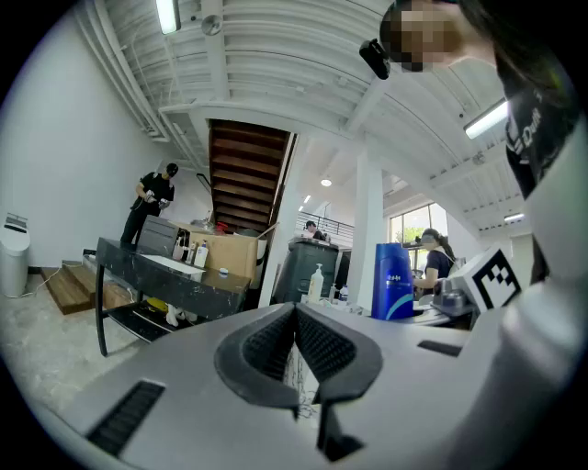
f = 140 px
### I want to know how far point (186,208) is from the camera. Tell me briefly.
About 3.20 m from the camera.

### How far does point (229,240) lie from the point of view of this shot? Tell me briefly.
Its depth is about 1.01 m.

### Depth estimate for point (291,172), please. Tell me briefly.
Maybe 1.52 m.

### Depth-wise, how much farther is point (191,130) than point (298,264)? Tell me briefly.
0.44 m behind.

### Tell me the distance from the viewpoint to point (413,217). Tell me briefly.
Roughly 3.26 m from the viewpoint.

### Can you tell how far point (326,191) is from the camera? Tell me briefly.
3.25 m.

